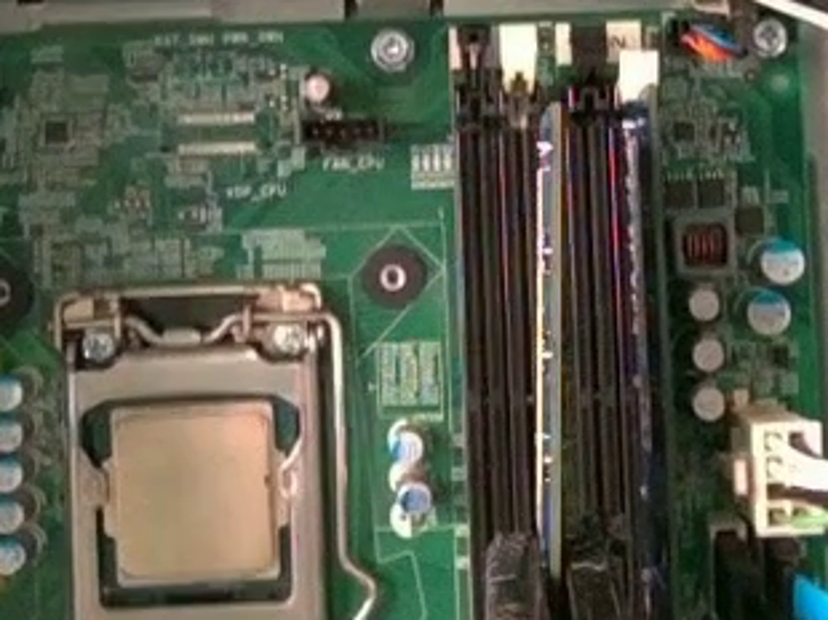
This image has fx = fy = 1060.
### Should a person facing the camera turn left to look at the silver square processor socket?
no

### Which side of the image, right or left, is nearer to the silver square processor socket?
left

